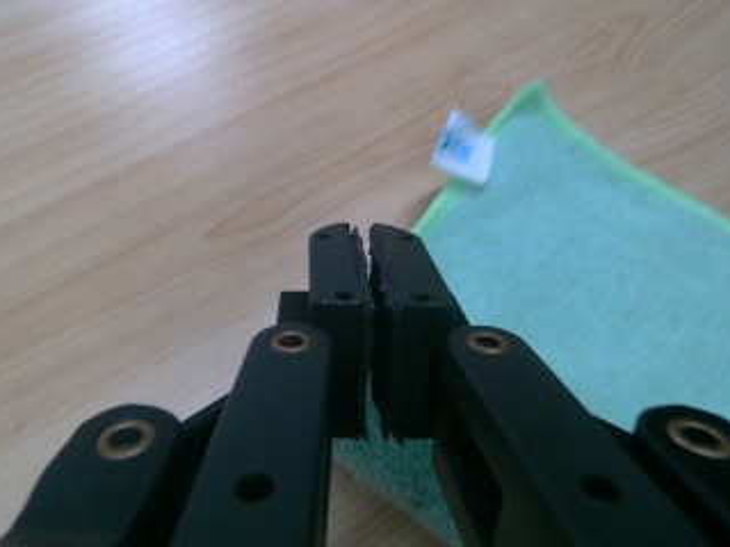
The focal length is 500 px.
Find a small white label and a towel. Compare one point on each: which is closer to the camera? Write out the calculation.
Small white label: at (464, 147), depth ≈ 21.0 cm
Towel: at (655, 301), depth ≈ 18.2 cm
Comparison: 18.2 < 21.0
Answer: towel
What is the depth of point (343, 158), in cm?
20.7
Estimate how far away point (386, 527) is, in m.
0.144
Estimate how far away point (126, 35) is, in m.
0.236
